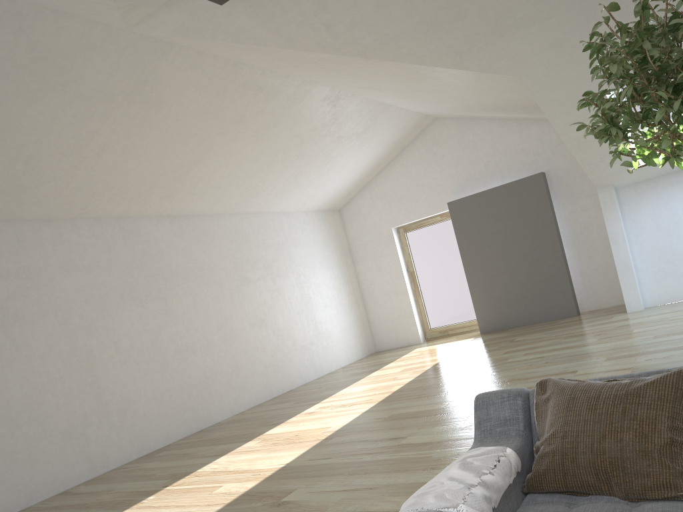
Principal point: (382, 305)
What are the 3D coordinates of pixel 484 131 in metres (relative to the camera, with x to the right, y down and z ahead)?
(1.65, -2.80, 9.56)

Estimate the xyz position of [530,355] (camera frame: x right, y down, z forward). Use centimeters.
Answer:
(168, 57, 672)

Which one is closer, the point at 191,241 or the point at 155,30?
the point at 155,30

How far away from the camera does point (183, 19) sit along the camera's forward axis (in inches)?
184

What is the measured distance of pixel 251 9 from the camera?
463cm

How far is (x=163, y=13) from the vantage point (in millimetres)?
4612

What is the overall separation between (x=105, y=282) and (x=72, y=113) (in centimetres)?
216

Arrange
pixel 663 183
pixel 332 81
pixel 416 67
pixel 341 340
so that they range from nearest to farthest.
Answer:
pixel 416 67, pixel 332 81, pixel 663 183, pixel 341 340

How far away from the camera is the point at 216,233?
8367 millimetres

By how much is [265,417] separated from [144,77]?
3952 mm

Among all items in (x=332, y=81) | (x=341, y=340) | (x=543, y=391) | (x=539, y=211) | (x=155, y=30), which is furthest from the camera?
(x=341, y=340)

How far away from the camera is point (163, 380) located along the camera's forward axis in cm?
714

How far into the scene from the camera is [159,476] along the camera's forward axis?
546cm

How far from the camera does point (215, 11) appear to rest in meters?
4.63

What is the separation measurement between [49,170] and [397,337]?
660 cm

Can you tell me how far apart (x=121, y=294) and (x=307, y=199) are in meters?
3.79

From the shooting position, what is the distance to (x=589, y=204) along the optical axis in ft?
29.4

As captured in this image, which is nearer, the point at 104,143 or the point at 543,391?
the point at 543,391

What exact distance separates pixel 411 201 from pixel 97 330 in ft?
18.7

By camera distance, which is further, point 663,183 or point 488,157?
point 488,157

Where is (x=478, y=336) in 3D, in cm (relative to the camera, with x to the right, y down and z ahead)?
(156, 51, 960)

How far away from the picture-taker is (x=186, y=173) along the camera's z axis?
708 cm

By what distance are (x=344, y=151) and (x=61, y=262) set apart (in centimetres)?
434
